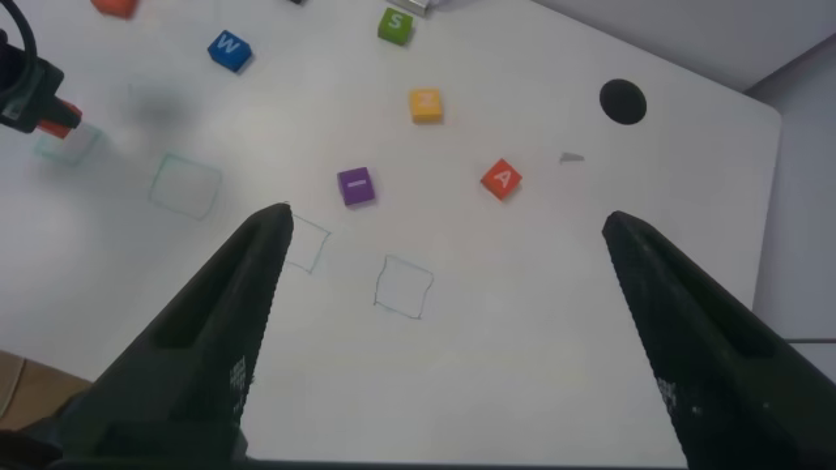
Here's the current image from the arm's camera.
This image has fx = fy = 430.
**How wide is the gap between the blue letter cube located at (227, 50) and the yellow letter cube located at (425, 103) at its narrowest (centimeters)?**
16.7

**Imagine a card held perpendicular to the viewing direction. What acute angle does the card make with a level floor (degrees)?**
16

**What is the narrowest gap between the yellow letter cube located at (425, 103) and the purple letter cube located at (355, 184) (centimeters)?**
7.7

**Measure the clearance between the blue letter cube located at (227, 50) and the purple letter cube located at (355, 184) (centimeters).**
15.3

